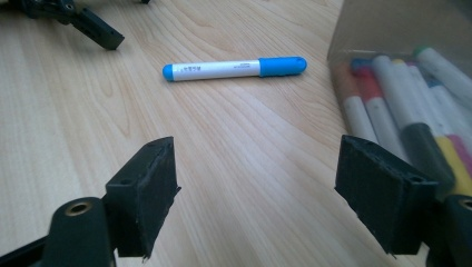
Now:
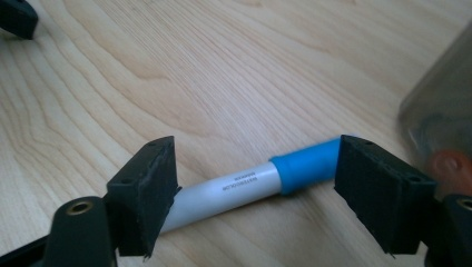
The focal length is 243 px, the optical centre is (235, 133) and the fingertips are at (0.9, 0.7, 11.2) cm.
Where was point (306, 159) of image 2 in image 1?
[274, 62]
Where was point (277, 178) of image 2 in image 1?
[259, 67]
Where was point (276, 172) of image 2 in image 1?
[259, 65]
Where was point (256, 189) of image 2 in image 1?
[248, 71]
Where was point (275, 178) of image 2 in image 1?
[257, 67]
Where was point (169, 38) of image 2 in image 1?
[215, 10]
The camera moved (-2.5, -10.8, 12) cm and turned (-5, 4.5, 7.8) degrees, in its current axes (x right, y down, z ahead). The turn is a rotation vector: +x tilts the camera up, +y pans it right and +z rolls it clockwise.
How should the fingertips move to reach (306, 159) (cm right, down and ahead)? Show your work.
Match in image 1: (274, 62)
Lens distortion: small
With the camera's turn undone = (274, 62) rotated by (5, -4.5, -7.8) degrees = (244, 36)
Disparity in y = 36 - 159 = -123 px
Pixels from centre = 36 - 133 = -97 px
Depth = (focal length · move down - pixels from centre · move ahead) / disparity = (243 · (-10.8) - (-97) · 12) / (-123) = (-2624.4 - (-1164)) / (-123) = -1460.4 / (-123) = 11.9 cm
Right of the camera = (x - centre x) · depth / focal length = (306 - 235) · 11.9 / 243 = 3.5 cm
Down from the camera = (y - centre y) · depth / focal length = (159 - 133) · 11.9 / 243 = 1.3 cm
From the fingertips = (right, down, depth) - fingertips = (3.5, 1.3, 11.9) - (0.9, 0.7, 11.2) = (2.6, 0.6, 0.7) cm
Is that point where the fingertips would close? maybe
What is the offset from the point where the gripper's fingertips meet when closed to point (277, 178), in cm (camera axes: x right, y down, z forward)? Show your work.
Match in image 1: (259, 67)
Lens distortion: small
With the camera's turn undone = (259, 67) rotated by (5, -4.5, -7.8) degrees = (229, 42)
Disparity in y = 42 - 178 = -136 px
Pixels from centre = 42 - 133 = -91 px
Depth = (focal length · move down - pixels from centre · move ahead) / disparity = (243 · (-10.8) - (-91) · 12) / (-136) = (-2624.4 - (-1092)) / (-136) = -1532.4 / (-136) = 11.3 cm
Right of the camera = (x - centre x) · depth / focal length = (277 - 235) · 11.3 / 243 = 2.0 cm
Down from the camera = (y - centre y) · depth / focal length = (178 - 133) · 11.3 / 243 = 2.1 cm
From the fingertips = (right, down, depth) - fingertips = (2.0, 2.1, 11.3) - (0.9, 0.7, 11.2) = (1.1, 1.4, 0.1) cm
Is that point where the fingertips would close? maybe
